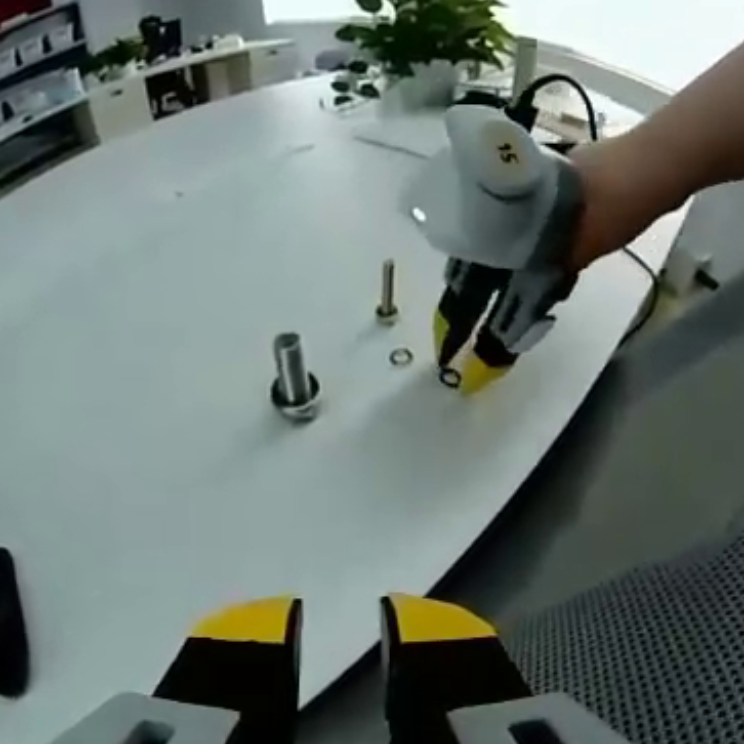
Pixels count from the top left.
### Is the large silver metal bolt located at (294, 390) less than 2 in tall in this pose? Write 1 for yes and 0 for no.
0

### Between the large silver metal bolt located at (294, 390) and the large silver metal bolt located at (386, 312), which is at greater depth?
the large silver metal bolt located at (386, 312)

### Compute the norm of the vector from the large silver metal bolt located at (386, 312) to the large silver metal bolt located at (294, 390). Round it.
5 in

